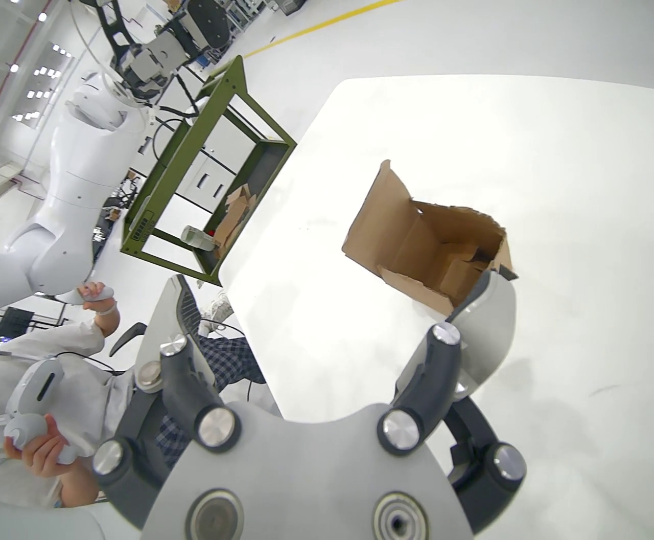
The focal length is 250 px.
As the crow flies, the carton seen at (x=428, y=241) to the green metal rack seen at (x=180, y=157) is 77.4 cm.
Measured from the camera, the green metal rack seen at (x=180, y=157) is 73.7 cm away.
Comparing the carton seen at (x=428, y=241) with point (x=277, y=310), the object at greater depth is point (x=277, y=310).
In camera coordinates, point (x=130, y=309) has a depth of 261.0 cm.
